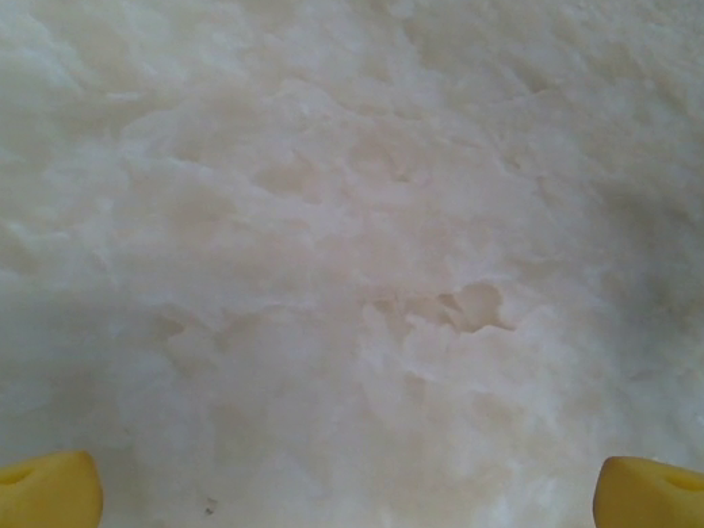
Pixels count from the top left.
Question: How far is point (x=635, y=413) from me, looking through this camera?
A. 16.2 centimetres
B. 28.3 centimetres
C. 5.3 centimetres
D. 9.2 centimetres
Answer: B

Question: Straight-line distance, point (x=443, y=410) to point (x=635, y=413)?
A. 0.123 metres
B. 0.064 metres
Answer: A

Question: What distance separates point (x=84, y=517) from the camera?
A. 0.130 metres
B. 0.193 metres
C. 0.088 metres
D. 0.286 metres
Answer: C

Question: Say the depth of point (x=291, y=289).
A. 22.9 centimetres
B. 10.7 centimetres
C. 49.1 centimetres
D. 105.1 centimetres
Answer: A

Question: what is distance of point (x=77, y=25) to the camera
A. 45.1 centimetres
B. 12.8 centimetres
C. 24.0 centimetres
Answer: C

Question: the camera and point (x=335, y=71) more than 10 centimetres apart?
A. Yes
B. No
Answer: A

